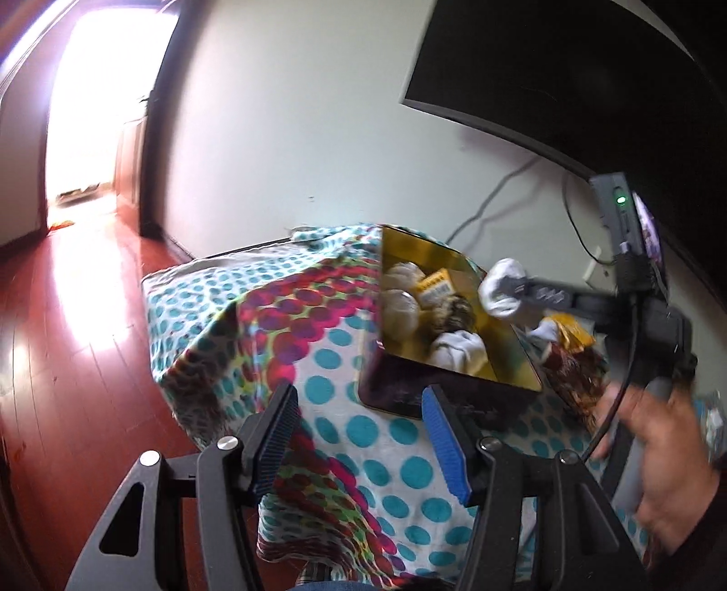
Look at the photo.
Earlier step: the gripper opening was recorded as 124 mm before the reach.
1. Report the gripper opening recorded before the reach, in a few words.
124 mm
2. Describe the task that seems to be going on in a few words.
Moving soft white bundles into or out of a box
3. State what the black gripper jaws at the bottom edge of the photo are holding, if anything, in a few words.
Nothing
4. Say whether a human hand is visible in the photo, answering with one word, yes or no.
Yes
5. Report the point-to-point distance between the brightly dotted cloth seen at (346,428) and the plain pale wall seen at (282,137). Use cm. Reply in plain English.
I get 90 cm.
